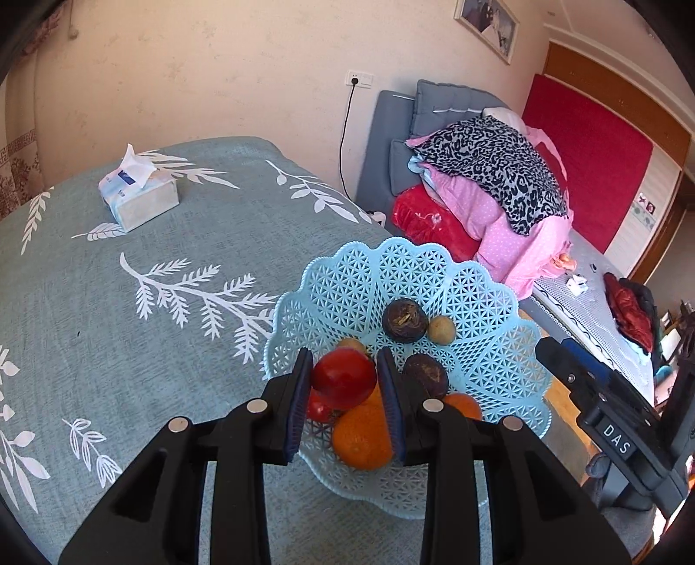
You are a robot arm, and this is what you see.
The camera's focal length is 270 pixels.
Report the depth value at point (446, 318). Answer in cm. Roughly is fine. Answer in a sentence.
Looking through the camera, point (446, 318) is about 22 cm away.

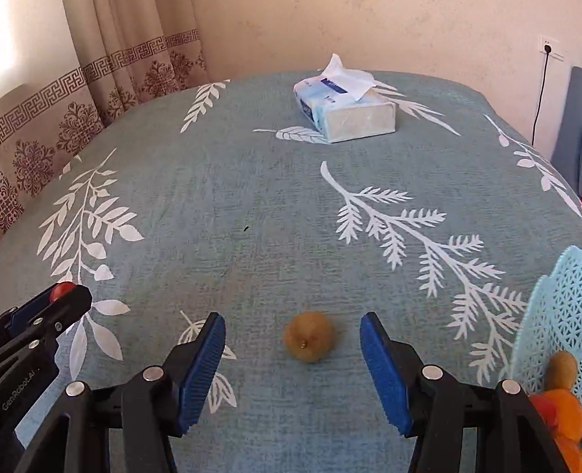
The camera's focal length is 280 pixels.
Report the depth value at point (471, 38). Answer in cm. Roughly is fine. Answer in a sentence.
Looking through the camera, point (471, 38) is about 74 cm away.

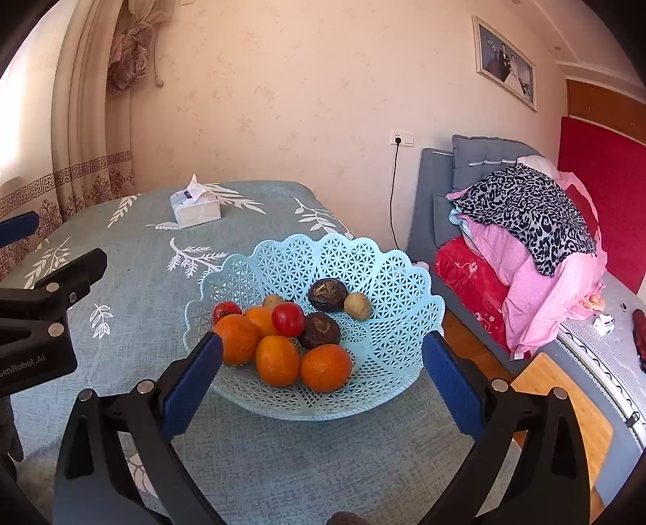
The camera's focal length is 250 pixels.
Report the depth value at point (469, 141). Answer in cm. Roughly is fine. Answer in a sentence.
Looking through the camera, point (469, 141) is about 120 cm away.

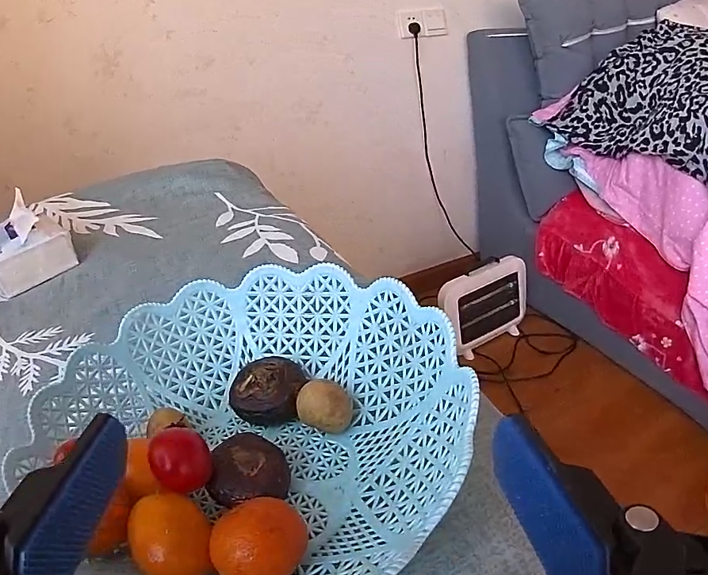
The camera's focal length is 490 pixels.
Report the depth value at point (609, 69). Answer in cm. Roughly is fine. Answer in a sentence.
Looking through the camera, point (609, 69) is about 126 cm away.

